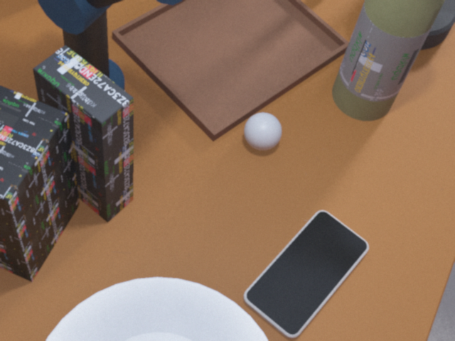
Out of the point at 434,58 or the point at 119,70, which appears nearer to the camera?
the point at 119,70

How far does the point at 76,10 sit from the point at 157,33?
24.4 cm

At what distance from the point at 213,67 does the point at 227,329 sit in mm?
337

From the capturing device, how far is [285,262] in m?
0.771

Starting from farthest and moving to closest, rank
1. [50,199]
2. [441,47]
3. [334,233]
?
[441,47], [334,233], [50,199]

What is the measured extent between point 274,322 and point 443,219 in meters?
0.238

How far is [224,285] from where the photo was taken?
759mm

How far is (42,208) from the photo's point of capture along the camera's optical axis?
26.74 inches

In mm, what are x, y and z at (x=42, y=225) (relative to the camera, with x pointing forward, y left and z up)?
(698, 175, -52)

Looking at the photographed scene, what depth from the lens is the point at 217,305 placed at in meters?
0.726

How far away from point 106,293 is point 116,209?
98 millimetres

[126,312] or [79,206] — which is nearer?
[126,312]

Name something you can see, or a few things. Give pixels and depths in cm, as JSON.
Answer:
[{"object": "ball", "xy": [262, 131], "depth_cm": 81.7}, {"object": "box", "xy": [92, 128], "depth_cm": 64.5}]

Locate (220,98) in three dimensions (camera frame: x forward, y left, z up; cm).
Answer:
(88.0, 0.8, 8.6)

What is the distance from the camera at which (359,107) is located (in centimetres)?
87.0

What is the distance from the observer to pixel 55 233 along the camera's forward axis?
29.33 inches

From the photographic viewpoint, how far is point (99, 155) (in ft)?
2.216

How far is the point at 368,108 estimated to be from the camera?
0.868 m
